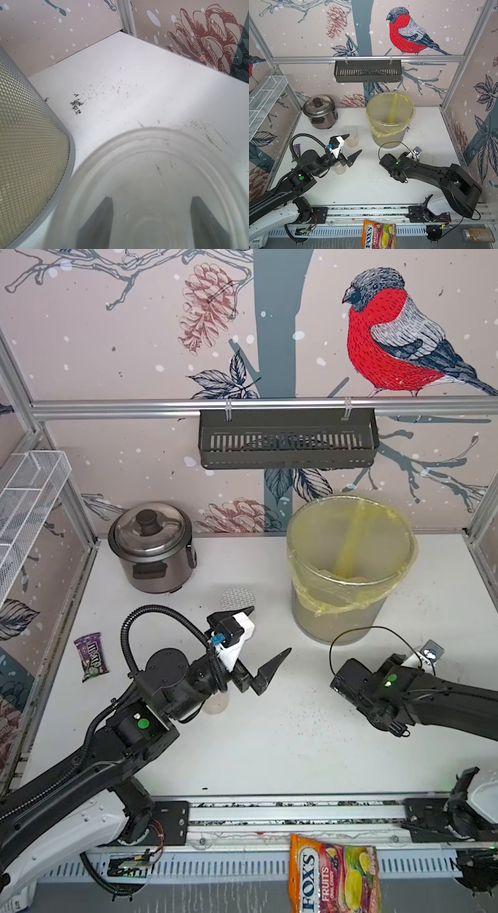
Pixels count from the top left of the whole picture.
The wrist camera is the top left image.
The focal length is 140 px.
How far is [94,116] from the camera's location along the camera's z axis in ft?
1.014

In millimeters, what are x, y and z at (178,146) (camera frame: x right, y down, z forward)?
(90, 33, 221)

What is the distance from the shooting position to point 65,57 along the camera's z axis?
0.534 m

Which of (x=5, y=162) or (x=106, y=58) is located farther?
(x=106, y=58)

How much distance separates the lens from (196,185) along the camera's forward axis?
0.594 ft

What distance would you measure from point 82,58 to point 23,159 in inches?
14.53

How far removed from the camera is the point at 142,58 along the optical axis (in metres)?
0.394

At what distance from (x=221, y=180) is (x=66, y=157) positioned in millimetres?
234

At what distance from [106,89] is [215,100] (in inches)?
9.53

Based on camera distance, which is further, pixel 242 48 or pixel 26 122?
pixel 242 48

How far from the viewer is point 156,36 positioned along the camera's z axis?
48.4 centimetres

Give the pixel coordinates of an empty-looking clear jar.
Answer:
[159, 140]

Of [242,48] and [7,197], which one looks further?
[242,48]

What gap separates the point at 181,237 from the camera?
157mm

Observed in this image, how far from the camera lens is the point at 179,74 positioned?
12.70 inches

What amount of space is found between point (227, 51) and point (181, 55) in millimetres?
156

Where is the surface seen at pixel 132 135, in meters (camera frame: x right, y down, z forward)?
(0.015, 0.019, 0.256)

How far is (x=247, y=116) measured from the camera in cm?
21.3
